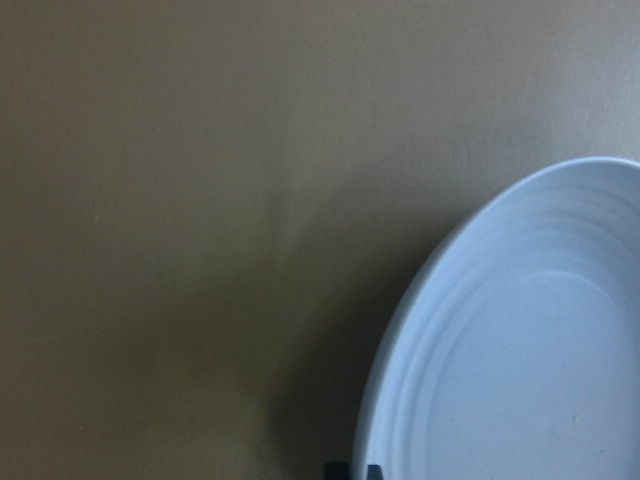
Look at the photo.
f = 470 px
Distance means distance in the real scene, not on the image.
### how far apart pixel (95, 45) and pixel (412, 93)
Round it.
0.12 metres

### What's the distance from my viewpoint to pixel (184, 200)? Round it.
0.16 metres

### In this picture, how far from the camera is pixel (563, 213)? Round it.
0.19 metres

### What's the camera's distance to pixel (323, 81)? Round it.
0.17 metres

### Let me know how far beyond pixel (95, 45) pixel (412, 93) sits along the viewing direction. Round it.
0.04 metres

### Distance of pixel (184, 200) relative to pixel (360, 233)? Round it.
0.07 metres

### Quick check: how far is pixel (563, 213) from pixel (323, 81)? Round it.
0.11 metres

